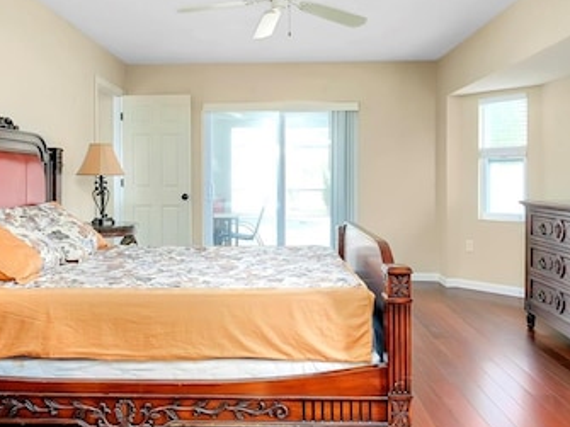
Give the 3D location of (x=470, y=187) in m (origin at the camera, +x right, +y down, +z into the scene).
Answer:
(1.94, -0.28, 5.30)

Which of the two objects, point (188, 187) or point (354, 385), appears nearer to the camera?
point (354, 385)

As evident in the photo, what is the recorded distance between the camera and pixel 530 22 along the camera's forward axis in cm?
351

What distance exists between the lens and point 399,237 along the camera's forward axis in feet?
18.7

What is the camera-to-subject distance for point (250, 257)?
306cm

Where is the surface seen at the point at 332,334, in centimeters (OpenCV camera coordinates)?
(20, 50, 214)

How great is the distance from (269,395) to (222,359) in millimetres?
247

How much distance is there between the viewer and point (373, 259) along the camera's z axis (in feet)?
8.07

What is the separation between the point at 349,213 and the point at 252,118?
217 cm

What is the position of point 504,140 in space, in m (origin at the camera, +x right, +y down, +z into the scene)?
(2.21, -0.75, 5.08)

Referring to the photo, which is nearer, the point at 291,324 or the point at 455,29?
the point at 291,324

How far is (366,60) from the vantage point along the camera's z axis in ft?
17.9

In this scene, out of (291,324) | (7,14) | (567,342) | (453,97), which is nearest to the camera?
(291,324)

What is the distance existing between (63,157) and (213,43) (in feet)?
5.66

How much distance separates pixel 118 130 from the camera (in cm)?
536

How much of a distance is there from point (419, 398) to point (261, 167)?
4.68 m

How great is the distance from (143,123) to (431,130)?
10.4 feet

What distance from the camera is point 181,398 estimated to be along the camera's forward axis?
2142mm

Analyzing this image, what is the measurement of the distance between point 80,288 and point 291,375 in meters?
0.98

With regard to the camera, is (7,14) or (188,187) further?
(188,187)

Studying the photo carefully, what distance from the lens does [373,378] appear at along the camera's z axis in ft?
7.00

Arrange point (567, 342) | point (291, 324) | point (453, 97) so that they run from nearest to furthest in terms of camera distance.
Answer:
point (291, 324) → point (567, 342) → point (453, 97)

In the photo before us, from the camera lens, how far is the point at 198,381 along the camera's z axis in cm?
214
